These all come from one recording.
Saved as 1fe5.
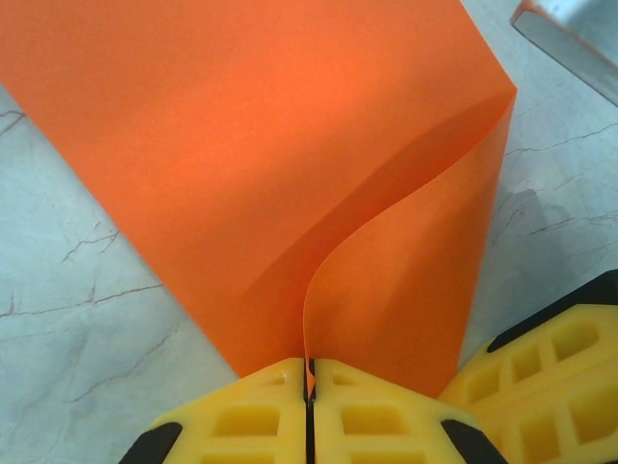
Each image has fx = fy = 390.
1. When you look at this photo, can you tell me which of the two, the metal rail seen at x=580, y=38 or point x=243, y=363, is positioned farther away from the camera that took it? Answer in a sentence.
Of the pair the metal rail seen at x=580, y=38 and point x=243, y=363, the one farther out is point x=243, y=363.
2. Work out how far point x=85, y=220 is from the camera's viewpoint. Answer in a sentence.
Measured from the camera, point x=85, y=220 is 3.2 in away.
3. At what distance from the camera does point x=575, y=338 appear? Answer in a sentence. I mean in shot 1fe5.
Point x=575, y=338 sits 3.4 in from the camera.
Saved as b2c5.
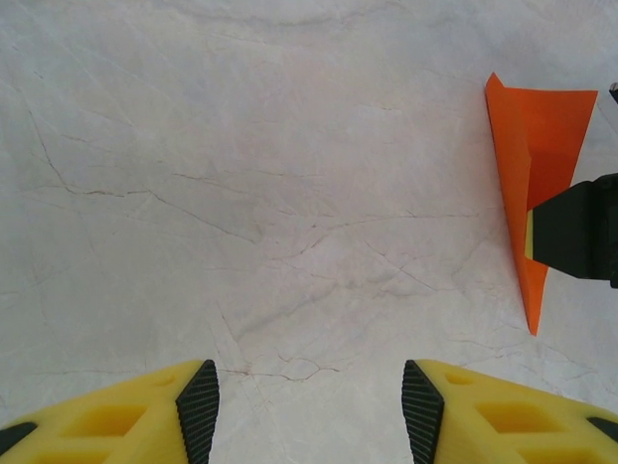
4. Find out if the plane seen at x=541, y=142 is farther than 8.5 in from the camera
yes
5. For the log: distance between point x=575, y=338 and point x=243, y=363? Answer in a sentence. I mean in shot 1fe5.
The distance of point x=575, y=338 from point x=243, y=363 is about 2.9 in.
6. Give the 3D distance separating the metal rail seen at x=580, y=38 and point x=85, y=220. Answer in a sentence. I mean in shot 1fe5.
Taking depth into account, the metal rail seen at x=580, y=38 and point x=85, y=220 are 3.5 in apart.
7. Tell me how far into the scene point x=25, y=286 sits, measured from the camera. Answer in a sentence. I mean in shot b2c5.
Along the camera's viewing axis, point x=25, y=286 is 6.5 in out.
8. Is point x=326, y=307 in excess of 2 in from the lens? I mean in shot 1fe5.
yes
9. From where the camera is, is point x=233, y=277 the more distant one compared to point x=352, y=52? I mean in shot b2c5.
no
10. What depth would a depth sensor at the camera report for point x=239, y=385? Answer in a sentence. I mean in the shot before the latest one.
In camera coordinates, point x=239, y=385 has a depth of 3.0 in.
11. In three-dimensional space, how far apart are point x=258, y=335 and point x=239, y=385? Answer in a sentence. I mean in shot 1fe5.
From point x=258, y=335 to point x=239, y=385 it is 0.6 in.
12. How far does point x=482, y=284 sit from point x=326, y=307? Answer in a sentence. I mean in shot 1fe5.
From point x=326, y=307 to point x=482, y=284 it is 1.8 in.
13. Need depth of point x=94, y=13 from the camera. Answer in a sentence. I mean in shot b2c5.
Seen from the camera, point x=94, y=13 lies at a depth of 8.2 in.
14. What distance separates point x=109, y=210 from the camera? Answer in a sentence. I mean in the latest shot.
Point x=109, y=210 appears at a camera distance of 7.3 in.
